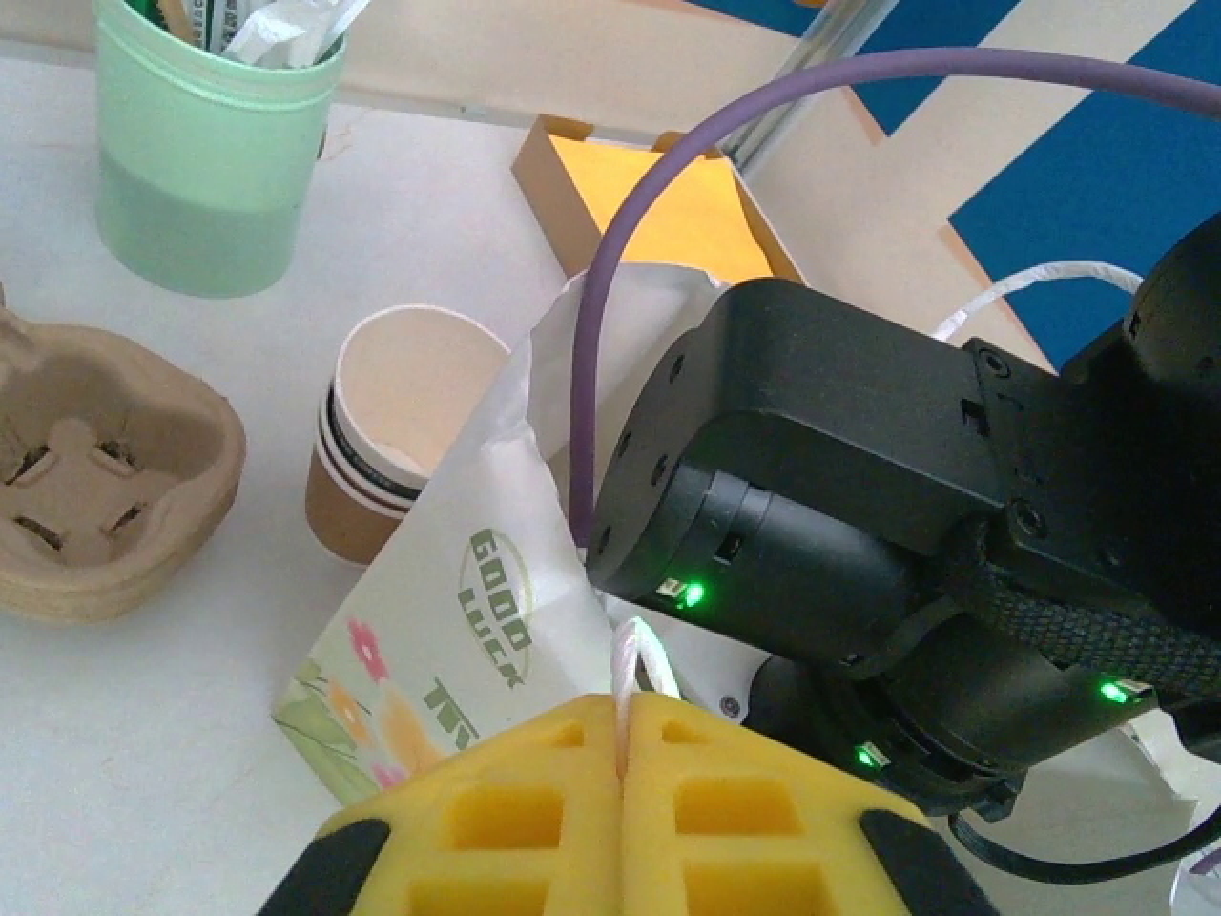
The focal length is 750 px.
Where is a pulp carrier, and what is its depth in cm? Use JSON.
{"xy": [98, 468], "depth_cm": 32.3}
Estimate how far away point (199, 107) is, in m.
0.335
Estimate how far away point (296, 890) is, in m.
0.054
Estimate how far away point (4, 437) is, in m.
0.296
